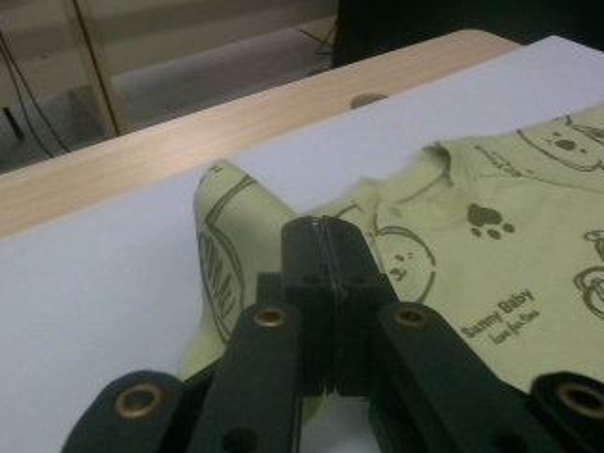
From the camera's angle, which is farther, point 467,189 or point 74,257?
point 467,189

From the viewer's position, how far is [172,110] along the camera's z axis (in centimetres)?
154.8

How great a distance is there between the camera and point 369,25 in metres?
1.270

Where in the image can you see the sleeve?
[231, 236]

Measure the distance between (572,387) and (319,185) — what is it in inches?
9.00

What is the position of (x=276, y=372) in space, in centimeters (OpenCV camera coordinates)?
(-0.4, 2.1, 5.9)

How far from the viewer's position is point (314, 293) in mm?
79

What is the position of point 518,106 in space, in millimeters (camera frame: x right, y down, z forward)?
(186, -103, 362)

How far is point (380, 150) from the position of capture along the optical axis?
1.021ft

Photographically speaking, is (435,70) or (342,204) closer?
(342,204)

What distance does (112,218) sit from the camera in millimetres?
253

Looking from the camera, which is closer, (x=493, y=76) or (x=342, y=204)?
(x=342, y=204)

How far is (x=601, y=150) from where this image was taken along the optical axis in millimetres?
318

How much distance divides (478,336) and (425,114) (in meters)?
0.212

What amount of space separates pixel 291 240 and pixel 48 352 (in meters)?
0.162

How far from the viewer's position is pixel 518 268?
0.758 ft

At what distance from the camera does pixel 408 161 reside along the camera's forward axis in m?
0.304

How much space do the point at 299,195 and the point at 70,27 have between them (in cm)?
116.4
